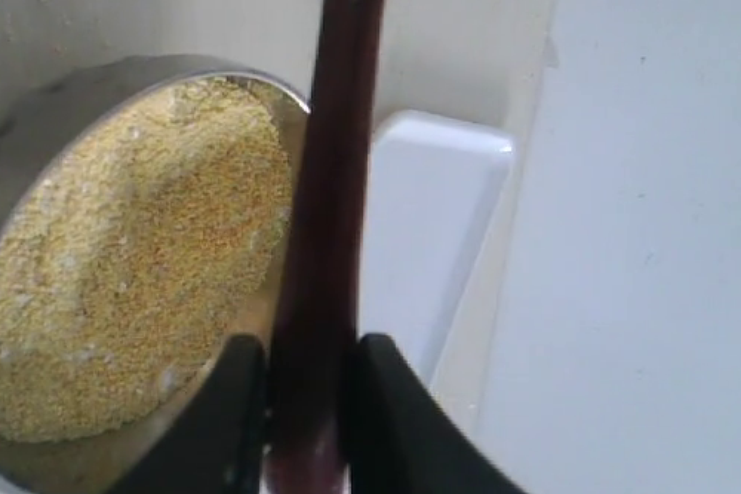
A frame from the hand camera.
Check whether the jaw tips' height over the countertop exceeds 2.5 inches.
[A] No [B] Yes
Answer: [B]
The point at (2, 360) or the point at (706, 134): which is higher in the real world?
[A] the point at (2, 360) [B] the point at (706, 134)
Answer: [B]
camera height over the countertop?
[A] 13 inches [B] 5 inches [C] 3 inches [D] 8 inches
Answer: [D]
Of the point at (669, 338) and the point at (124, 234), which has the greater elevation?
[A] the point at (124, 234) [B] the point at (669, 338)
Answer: [B]
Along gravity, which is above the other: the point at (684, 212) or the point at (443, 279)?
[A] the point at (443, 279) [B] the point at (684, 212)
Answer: [B]
